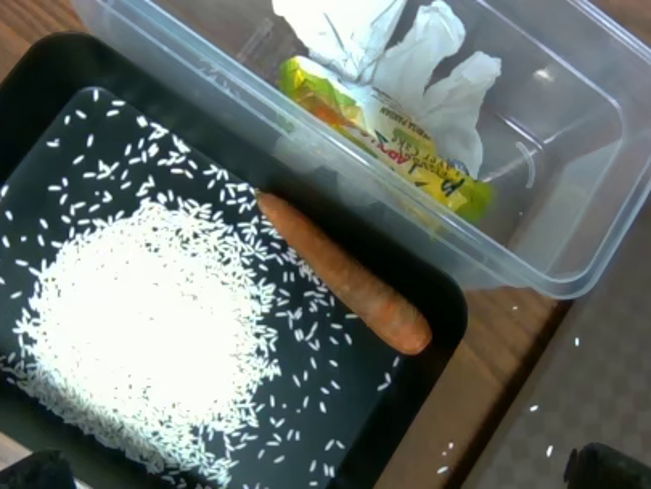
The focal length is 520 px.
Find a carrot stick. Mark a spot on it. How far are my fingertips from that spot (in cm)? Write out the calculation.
Where the fingertips would meet: pixel (312, 475), depth ≈ 9.5 cm
Carrot stick: pixel (375, 303), depth ≈ 29.2 cm
Ahead = object depth - fingertip depth = 29.2 - 9.5 = 19.7 cm
Right of the fingertips ≈ 3.3 cm
Down from the fingertips ≈ -2.7 cm
Distance = √(ahead² + right² + down²) = √(19.7² + 3.3² + (-2.7)²) = 20.2 cm
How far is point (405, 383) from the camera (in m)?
0.31
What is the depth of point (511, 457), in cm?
31.8
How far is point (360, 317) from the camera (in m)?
0.30
